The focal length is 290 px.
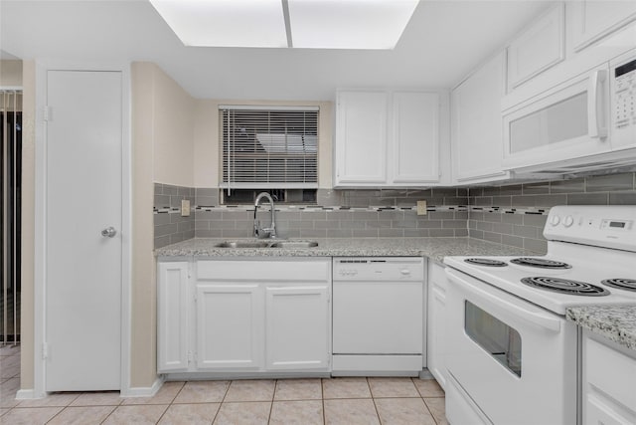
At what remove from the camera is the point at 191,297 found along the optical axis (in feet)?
6.35

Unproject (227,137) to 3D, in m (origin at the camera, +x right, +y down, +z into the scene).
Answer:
(-0.82, -0.67, 2.61)

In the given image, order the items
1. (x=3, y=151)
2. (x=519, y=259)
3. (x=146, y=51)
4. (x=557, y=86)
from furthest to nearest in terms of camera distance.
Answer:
1. (x=3, y=151)
2. (x=146, y=51)
3. (x=519, y=259)
4. (x=557, y=86)

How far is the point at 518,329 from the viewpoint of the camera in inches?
40.4

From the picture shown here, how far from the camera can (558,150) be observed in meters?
1.20

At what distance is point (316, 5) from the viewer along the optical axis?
1373 mm

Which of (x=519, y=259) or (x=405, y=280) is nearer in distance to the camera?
(x=519, y=259)

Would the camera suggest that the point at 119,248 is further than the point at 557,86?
Yes

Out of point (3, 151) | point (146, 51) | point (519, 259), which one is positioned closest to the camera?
point (519, 259)

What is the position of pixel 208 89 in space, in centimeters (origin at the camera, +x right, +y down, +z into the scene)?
(-89, -100, 233)

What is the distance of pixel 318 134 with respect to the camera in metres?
2.63

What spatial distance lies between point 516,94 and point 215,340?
2279 millimetres

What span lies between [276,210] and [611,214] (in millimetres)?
2132

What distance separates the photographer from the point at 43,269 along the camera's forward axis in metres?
1.83

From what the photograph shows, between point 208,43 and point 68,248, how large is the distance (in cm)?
155

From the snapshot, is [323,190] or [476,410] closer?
[476,410]

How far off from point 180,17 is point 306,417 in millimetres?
2261

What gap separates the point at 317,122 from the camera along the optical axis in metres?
2.63

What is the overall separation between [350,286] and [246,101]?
1827mm

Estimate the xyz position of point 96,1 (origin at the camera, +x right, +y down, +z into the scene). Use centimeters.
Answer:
(-102, -97, 133)

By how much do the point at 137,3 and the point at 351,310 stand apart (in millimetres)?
2046

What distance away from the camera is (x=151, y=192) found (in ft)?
6.15

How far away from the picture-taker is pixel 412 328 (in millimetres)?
1964
